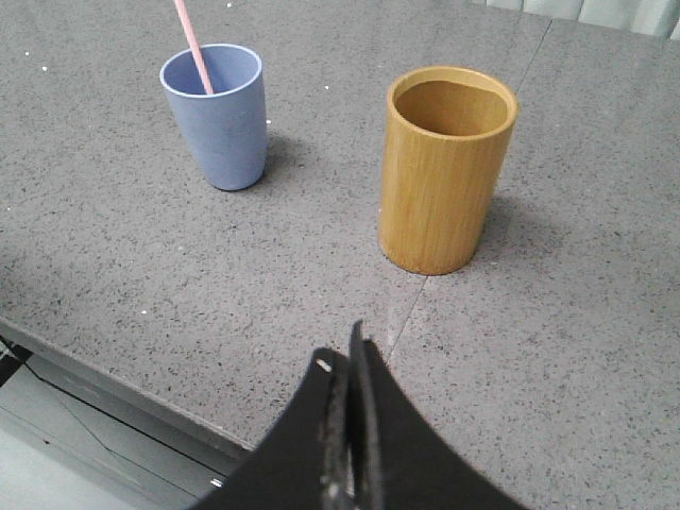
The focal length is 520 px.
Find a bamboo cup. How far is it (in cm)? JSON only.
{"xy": [452, 116], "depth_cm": 37.5}
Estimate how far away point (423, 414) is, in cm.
33.0
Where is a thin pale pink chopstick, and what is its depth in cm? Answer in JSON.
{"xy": [189, 37], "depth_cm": 42.2}
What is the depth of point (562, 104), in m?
0.552
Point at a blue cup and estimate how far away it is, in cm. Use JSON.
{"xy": [223, 124], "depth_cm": 40.4}
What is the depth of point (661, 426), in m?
0.322
